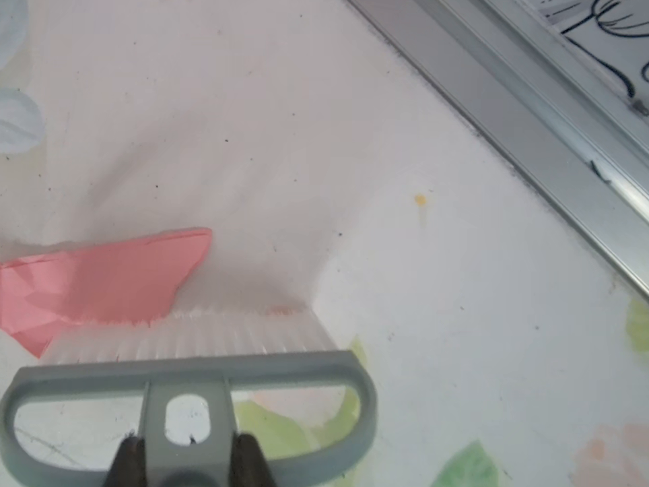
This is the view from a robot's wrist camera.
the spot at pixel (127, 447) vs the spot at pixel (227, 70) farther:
The spot at pixel (227, 70)
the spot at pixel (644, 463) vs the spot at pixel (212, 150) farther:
The spot at pixel (644, 463)
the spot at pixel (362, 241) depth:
20.4 cm
